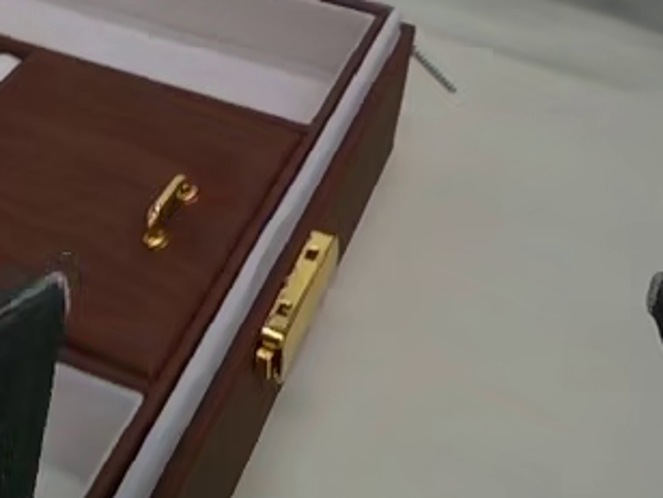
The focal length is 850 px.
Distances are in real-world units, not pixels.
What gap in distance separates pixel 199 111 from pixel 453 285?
0.094 metres

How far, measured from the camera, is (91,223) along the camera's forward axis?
178 millimetres

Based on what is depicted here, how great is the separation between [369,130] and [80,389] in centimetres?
11.2

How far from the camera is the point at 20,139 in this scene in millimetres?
194

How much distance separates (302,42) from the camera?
262 millimetres

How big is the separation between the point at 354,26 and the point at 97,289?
126 mm

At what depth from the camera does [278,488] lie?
0.673 ft

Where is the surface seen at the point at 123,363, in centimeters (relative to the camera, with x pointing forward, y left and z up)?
(15.5, 3.8, -2.1)

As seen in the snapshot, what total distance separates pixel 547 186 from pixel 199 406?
166 millimetres

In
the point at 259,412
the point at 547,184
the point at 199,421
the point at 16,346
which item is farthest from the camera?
the point at 547,184

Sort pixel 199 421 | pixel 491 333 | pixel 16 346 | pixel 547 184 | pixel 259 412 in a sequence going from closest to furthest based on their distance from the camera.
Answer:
pixel 16 346
pixel 199 421
pixel 259 412
pixel 491 333
pixel 547 184

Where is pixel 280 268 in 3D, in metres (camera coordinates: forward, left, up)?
(0.184, 0.011, -0.004)

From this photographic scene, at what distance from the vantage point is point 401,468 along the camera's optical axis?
0.694 ft

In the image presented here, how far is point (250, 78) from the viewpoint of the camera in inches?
10.64

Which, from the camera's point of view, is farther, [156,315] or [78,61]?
[78,61]

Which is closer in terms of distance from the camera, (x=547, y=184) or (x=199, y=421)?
(x=199, y=421)

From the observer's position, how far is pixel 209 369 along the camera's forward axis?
6.36 inches

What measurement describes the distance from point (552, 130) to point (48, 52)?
17.8 cm

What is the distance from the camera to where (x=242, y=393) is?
178 millimetres

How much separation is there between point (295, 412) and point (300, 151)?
0.067 metres

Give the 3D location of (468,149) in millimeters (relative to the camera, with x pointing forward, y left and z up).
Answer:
(297, -47, 35)

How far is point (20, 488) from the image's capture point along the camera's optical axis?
83mm

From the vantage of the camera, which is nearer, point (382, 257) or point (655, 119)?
point (382, 257)
